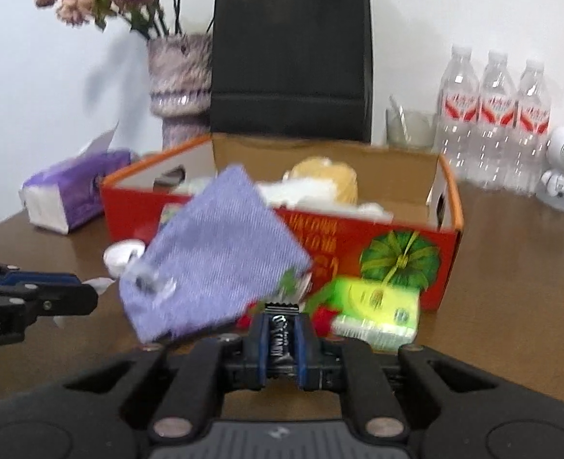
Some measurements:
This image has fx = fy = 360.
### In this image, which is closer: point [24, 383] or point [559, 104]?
point [24, 383]

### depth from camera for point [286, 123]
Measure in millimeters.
543

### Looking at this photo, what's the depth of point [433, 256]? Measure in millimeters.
240

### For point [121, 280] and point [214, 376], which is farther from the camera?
point [121, 280]

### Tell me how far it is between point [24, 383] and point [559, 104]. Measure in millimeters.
776

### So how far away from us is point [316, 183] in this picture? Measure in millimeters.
378

